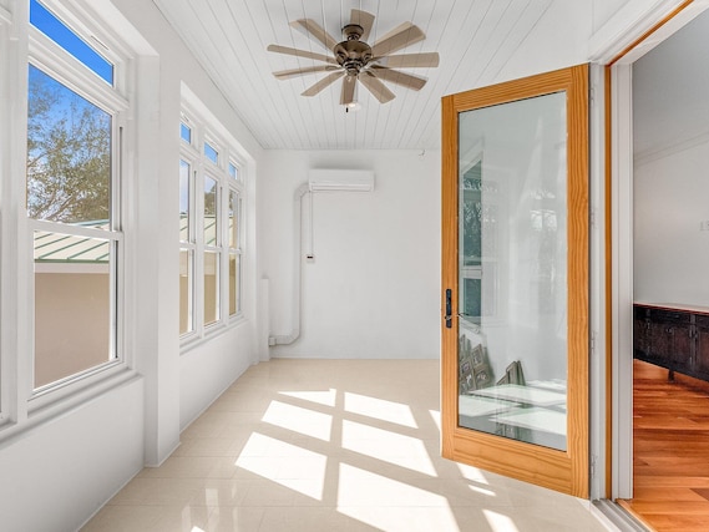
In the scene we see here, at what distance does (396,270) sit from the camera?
236 inches

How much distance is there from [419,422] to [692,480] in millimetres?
1747

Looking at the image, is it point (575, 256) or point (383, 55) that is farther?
point (383, 55)

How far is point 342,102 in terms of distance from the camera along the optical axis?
319cm

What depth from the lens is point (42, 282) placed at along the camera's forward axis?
6.63 ft

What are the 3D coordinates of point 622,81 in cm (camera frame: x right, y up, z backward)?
(142, 98, -228)

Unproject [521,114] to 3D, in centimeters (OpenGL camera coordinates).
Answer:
(101, 92, -262)

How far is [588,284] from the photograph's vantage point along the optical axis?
2.33m

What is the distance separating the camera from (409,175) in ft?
19.7

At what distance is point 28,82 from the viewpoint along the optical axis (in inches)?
74.8

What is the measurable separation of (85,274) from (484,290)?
2337 millimetres

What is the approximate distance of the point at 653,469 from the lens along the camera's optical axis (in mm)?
2618

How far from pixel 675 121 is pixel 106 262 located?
18.0 feet

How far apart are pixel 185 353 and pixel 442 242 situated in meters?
2.16

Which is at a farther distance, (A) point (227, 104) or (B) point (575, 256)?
(A) point (227, 104)

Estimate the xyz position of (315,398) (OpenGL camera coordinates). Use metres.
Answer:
(-0.37, -1.26, -4.16)

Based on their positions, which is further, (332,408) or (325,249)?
(325,249)

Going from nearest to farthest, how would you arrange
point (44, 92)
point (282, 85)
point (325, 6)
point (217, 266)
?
point (44, 92) → point (325, 6) → point (282, 85) → point (217, 266)

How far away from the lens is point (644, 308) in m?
5.08

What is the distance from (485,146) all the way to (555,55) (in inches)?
26.3

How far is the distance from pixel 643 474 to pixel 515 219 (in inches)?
66.5

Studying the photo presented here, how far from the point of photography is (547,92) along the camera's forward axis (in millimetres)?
2469

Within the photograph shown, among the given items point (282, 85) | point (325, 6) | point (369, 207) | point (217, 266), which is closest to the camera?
point (325, 6)
